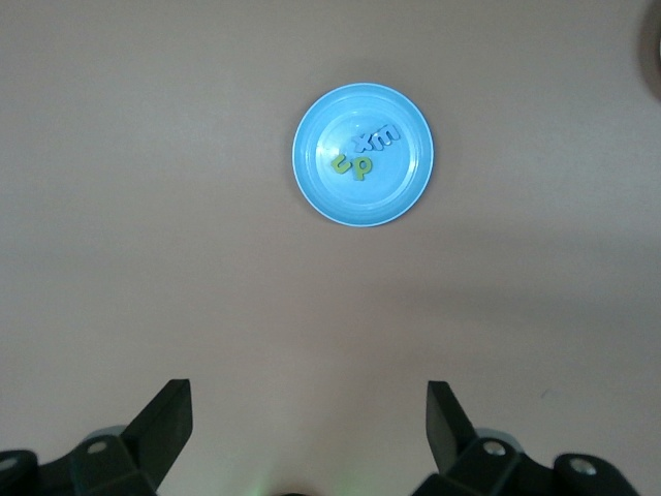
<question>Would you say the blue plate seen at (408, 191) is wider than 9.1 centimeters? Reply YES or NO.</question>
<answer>YES</answer>
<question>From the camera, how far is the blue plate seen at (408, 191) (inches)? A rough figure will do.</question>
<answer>Looks like 23 inches.</answer>
